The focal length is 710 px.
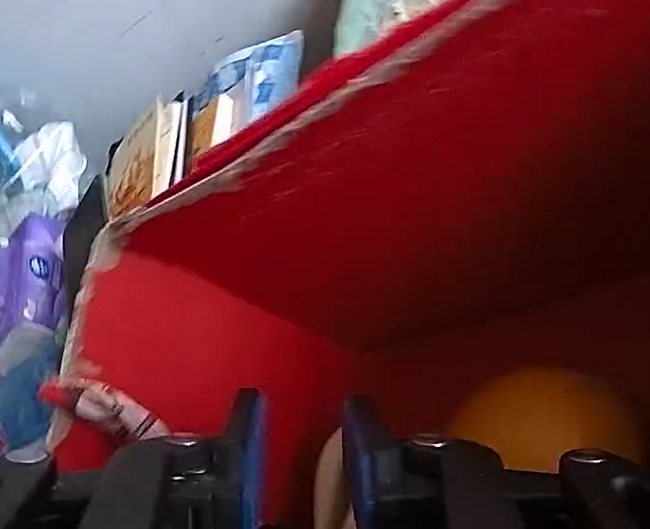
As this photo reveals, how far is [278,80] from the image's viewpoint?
1.800 feet

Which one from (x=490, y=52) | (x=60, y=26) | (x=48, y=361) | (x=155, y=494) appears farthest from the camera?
(x=60, y=26)

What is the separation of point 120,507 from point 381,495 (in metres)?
0.037

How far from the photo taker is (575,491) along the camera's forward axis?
8.2cm

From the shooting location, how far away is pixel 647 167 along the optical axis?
0.178m

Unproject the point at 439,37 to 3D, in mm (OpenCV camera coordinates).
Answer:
(25, -49, 150)

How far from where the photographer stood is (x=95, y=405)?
203mm

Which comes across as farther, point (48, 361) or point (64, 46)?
point (64, 46)

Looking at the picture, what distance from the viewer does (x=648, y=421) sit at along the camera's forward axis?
20.7 centimetres

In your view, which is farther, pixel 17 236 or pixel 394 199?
pixel 17 236

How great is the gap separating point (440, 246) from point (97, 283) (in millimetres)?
115

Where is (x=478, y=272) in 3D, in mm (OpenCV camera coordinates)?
(52, 3, 239)

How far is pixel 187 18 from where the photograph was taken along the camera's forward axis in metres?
0.664

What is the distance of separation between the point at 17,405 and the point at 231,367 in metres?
0.443

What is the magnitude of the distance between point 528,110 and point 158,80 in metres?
0.646

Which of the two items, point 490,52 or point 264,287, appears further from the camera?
point 264,287

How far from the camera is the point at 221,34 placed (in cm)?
67.5

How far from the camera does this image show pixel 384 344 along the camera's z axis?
1.003 ft

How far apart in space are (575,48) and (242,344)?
0.564 feet

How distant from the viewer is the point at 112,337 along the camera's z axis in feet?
0.768

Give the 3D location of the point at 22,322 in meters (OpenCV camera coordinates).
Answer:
(-0.289, 0.058, 0.648)

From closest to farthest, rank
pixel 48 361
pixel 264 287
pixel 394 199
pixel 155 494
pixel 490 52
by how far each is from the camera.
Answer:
pixel 155 494, pixel 490 52, pixel 394 199, pixel 264 287, pixel 48 361
